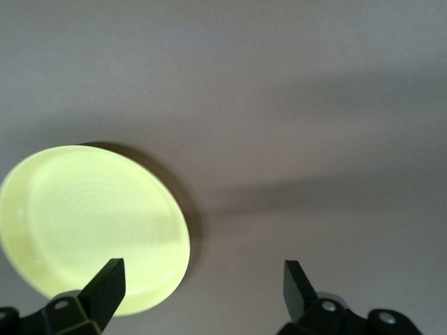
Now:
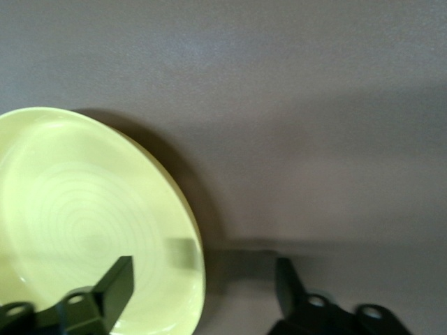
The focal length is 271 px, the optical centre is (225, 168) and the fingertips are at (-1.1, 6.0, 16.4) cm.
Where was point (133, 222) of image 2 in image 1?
[134, 213]
